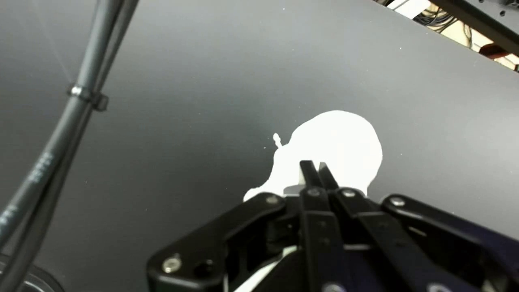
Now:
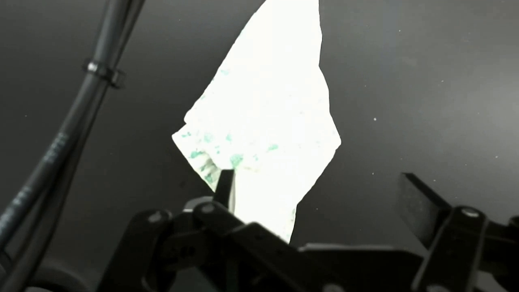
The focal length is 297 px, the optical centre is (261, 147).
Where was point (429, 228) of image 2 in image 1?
on the gripper
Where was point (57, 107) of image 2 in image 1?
[109, 174]
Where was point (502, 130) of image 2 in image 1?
[455, 191]
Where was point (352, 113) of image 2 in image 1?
hidden
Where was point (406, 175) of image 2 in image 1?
on the gripper
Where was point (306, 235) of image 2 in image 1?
hidden
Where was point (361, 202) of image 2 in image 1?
hidden
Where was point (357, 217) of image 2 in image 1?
hidden
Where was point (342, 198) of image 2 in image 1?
hidden
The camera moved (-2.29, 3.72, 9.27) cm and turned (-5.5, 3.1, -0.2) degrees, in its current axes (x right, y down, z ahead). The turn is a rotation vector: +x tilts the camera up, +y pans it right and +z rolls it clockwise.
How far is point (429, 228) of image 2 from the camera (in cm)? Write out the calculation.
Same point in image 1: it moves with the camera, so can't triangulate
Depth by eye ≈ 13.0 cm
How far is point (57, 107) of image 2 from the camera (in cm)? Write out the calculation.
Same point in image 1: (109, 174)
Lens distortion: small
Corrected for the turn = (109, 174) rotated by (5.5, -3.1, 0.2) degrees = (89, 145)
Parallax in y = 145 - 107 = 38 px
Pixels from centre = 145 - 147 = -2 px
Depth = (focal length * move down - pixels from centre * move ahead) / parallax = (297 * 3.72 - (-2) * 9.27) / 38 = (1104.84 - (-18.54)) / 38 = 1123.38 / 38 = 29.6 cm
